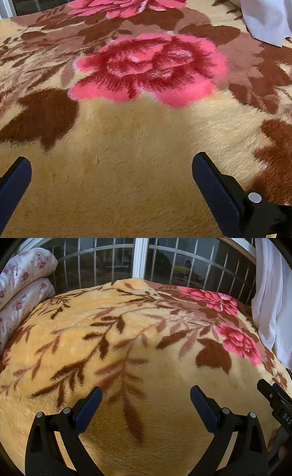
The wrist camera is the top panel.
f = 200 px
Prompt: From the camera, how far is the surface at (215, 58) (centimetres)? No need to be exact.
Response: 26 centimetres

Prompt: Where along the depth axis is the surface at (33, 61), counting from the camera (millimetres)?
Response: 280 millimetres

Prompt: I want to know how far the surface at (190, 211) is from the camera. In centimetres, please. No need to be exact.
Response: 12 centimetres

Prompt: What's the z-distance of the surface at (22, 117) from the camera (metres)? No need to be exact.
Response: 0.20 metres

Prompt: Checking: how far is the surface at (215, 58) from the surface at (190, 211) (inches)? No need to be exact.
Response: 8 inches

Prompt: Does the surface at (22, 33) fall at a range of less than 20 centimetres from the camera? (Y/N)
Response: N

